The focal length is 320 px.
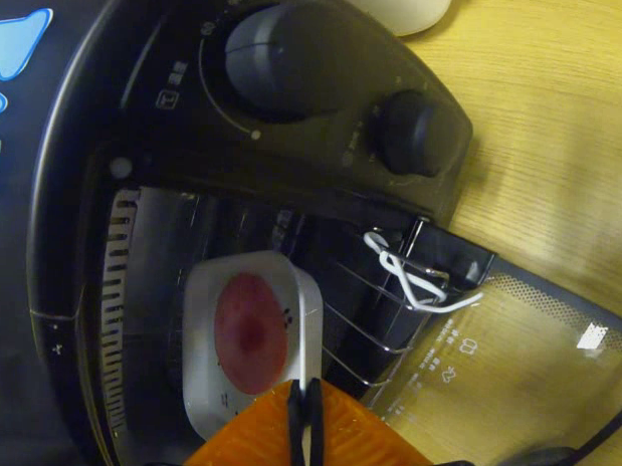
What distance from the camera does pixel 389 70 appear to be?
0.093m

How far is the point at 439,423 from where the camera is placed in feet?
0.466

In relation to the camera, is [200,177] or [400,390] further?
[400,390]

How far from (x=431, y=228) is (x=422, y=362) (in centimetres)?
8.9

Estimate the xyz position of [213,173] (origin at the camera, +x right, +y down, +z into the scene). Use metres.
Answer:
(-0.025, -0.018, 0.079)

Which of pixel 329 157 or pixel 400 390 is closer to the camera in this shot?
pixel 329 157

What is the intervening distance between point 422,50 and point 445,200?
0.165m

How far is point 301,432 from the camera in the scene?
0.093 m

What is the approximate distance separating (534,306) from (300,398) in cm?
12.1

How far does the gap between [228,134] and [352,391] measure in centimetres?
16.8

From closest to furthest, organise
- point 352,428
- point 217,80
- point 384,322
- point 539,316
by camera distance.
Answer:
1. point 217,80
2. point 352,428
3. point 539,316
4. point 384,322

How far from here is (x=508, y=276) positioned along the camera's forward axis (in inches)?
5.53

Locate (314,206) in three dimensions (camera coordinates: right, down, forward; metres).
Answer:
(0.001, -0.010, 0.107)

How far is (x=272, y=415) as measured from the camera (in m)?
0.105

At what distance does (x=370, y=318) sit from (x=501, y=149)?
13.6cm

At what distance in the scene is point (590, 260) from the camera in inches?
4.36

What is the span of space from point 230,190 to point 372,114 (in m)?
0.054

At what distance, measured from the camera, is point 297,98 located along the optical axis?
7.3 centimetres

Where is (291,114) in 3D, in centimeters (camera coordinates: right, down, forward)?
(-0.5, -3.5, 7.7)

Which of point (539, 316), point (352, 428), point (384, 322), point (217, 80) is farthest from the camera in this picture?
point (384, 322)

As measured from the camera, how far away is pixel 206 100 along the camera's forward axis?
68 mm

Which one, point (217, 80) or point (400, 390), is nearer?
point (217, 80)

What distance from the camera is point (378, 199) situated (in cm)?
12.4
